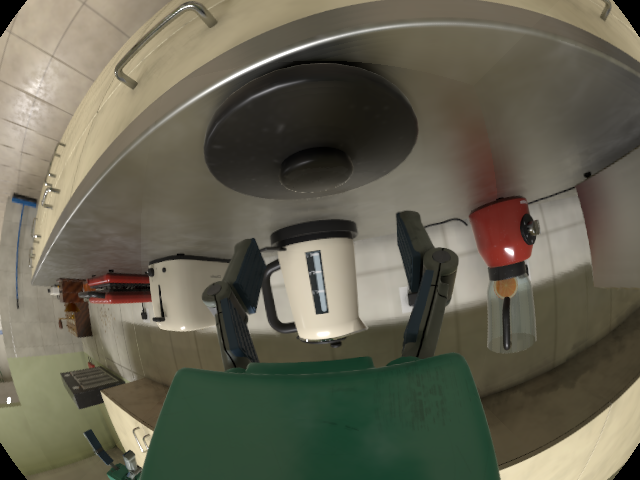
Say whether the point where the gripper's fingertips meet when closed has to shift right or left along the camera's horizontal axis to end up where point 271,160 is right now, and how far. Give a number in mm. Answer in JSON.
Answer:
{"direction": "left", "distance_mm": 34}

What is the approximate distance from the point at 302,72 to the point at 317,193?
13.2 cm

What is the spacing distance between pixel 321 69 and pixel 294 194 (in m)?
0.129

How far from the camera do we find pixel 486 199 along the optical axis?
396 millimetres

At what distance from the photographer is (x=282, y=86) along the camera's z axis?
81 mm

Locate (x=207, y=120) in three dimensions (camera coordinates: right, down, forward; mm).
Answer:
(-70, -75, 117)

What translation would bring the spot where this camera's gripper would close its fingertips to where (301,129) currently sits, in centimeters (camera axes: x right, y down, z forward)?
(-1.3, -6.3, -1.6)

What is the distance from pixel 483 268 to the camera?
0.563m

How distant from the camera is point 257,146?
120 mm

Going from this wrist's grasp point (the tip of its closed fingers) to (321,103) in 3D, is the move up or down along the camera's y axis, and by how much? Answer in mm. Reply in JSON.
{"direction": "up", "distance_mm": 69}

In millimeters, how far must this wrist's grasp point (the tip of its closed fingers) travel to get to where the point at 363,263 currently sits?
564

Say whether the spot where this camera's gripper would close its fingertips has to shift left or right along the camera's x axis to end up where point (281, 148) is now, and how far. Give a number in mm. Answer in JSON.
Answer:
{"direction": "left", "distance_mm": 26}

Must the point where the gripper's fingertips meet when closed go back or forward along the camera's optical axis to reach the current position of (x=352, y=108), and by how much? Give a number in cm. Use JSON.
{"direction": "back", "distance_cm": 2.7}

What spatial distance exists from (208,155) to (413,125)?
124mm

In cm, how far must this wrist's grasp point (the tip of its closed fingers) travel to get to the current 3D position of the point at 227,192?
15.3

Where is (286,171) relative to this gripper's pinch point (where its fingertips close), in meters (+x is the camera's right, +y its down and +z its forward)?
(-0.024, -0.046, 0.006)

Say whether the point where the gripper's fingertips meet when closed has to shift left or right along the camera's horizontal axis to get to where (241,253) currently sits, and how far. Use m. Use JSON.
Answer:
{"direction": "left", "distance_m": 0.046}

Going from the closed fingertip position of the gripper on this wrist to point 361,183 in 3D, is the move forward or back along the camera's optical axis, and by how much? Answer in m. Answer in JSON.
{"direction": "forward", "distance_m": 0.071}

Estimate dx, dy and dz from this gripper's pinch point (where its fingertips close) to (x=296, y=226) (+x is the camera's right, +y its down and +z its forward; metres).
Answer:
(-0.044, -0.028, 0.261)

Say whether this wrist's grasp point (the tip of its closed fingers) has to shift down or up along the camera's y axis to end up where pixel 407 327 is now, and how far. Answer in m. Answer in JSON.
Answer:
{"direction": "down", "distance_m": 0.022}
